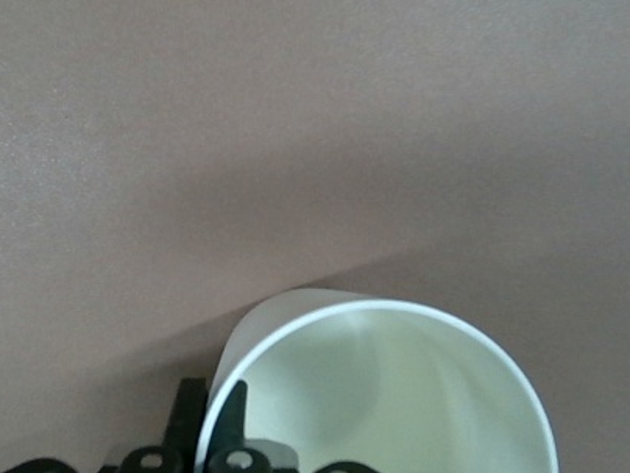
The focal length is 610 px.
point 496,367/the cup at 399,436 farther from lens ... cup at 399,436
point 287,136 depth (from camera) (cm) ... 19.9
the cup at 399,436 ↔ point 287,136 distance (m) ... 0.103
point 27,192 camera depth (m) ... 0.184
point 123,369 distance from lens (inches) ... 7.7
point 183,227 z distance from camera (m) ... 0.195
